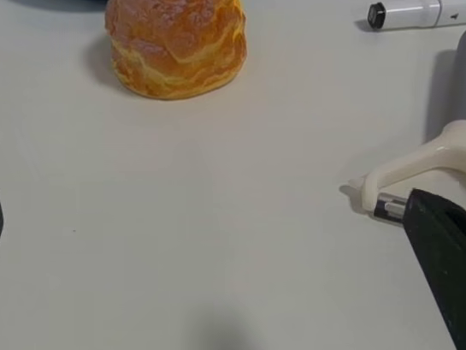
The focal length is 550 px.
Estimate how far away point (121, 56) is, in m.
0.281
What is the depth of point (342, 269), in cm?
20.9
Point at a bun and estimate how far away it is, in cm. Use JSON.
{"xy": [175, 17], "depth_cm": 25.7}
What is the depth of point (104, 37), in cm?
33.9
